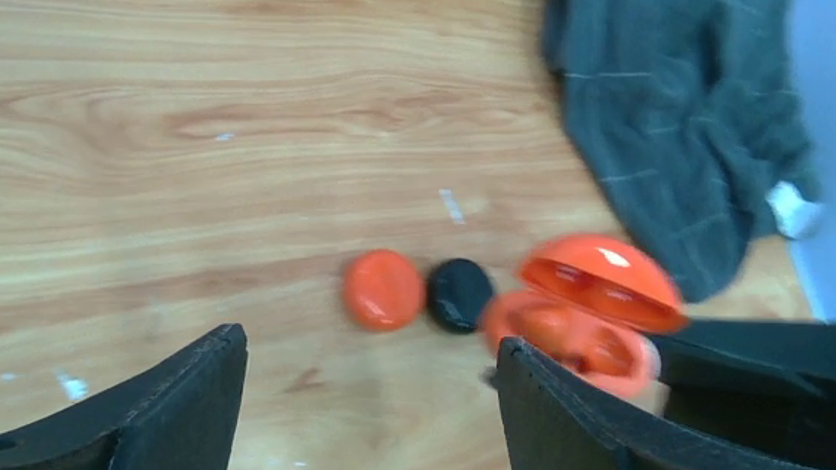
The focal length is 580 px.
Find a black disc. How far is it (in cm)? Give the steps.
Pixel: (458, 283)
Edge pixels: (440, 325), (473, 263)
Size in the image = sqrt((473 - 440)^2 + (325 - 263)^2) = 70 px
Physical size ≈ 4.6 cm
Depth = focal length * physical size / size in the image = 580 * 4.6 / 70 = 38.1 cm
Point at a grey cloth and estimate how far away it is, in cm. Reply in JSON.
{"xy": [682, 120], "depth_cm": 47.1}
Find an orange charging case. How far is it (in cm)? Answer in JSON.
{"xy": [596, 292], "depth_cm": 16.2}
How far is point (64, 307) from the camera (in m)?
0.281
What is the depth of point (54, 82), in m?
0.307
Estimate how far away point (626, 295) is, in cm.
16.0
